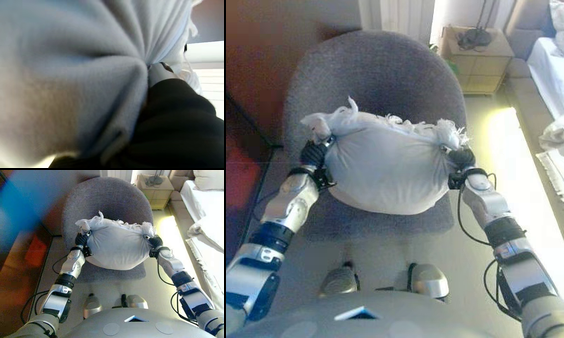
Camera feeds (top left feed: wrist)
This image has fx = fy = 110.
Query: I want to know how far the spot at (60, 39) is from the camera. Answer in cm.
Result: 5.0 centimeters
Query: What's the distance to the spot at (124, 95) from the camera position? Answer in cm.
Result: 6.1 centimeters
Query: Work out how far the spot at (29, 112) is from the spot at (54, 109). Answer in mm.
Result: 11 millimeters
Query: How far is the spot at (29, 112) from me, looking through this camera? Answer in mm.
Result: 50 millimeters
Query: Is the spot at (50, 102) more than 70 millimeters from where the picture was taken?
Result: no
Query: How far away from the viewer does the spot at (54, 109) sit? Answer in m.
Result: 0.052 meters
